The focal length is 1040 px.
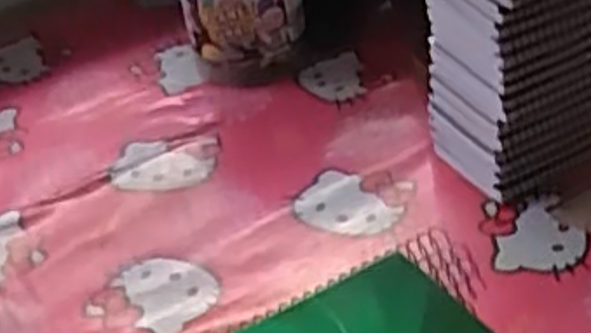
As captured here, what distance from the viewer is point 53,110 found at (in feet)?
2.920

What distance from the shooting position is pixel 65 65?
0.966 metres

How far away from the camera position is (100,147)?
863mm

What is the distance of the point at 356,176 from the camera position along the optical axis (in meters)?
0.780

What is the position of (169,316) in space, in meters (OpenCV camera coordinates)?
(-0.080, 0.096, 0.677)

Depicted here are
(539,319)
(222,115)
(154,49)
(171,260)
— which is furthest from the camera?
(154,49)

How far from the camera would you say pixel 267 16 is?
85.4cm

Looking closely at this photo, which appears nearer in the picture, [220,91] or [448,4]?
[448,4]

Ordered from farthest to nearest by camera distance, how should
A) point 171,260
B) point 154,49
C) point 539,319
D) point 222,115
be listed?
point 154,49, point 222,115, point 171,260, point 539,319

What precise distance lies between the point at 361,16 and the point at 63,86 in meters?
0.267

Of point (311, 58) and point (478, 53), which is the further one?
point (311, 58)

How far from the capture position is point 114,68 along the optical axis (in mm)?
938

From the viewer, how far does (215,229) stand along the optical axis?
740 mm

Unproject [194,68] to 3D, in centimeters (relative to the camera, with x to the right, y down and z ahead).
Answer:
(-9.1, -8.8, 93.7)

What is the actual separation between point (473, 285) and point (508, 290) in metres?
0.164

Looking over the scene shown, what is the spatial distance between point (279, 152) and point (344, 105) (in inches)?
3.00

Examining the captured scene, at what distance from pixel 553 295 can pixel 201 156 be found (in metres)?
0.300

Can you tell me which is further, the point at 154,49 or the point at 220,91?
the point at 154,49

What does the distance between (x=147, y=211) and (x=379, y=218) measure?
177 millimetres

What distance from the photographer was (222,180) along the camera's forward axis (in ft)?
2.603

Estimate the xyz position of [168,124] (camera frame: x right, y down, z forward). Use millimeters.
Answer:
(-105, -35, 862)

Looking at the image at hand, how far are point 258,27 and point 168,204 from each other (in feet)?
0.554

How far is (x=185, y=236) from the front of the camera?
0.739 metres
